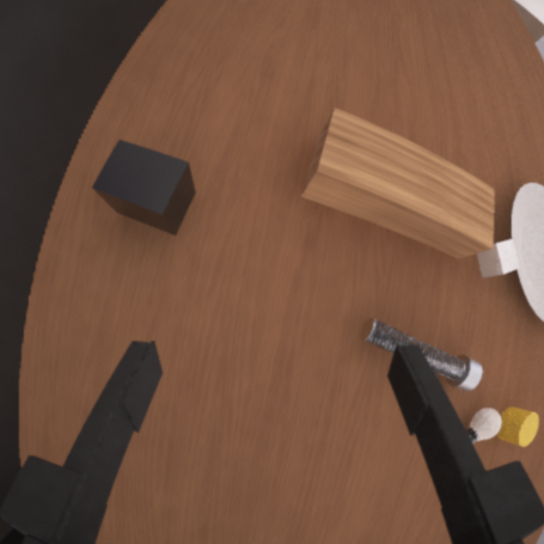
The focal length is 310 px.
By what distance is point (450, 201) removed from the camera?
6.87 inches

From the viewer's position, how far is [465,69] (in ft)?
0.843

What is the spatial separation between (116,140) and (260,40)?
0.152 m

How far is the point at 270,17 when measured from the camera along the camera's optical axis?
22.5 centimetres

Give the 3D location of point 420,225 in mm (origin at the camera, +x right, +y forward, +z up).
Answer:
(97, 184, 31)

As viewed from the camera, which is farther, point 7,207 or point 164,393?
point 7,207

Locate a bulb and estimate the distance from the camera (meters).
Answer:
(484, 425), 0.176 meters

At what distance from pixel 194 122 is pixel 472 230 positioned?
0.681ft

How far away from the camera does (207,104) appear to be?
202 millimetres

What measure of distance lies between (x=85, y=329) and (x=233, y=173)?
14.0 centimetres

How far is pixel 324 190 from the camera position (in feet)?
0.599

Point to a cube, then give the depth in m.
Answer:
[499, 260], 0.194 m

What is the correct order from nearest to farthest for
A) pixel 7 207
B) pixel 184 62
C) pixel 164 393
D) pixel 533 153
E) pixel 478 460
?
pixel 478 460 < pixel 164 393 < pixel 184 62 < pixel 533 153 < pixel 7 207

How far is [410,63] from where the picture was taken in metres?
0.241

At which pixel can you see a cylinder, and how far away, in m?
(518, 426), 0.176 m

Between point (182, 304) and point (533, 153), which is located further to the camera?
point (533, 153)

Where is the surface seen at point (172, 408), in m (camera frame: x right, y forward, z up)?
(-0.062, 0.171, -0.084)

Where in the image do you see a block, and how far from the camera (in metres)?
(146, 185), 0.145 metres

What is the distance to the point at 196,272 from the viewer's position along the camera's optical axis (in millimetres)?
184

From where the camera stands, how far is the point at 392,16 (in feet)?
0.830

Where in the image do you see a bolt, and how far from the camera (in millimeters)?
(440, 361), 179 millimeters

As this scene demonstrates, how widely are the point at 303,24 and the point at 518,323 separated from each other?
34.8 cm
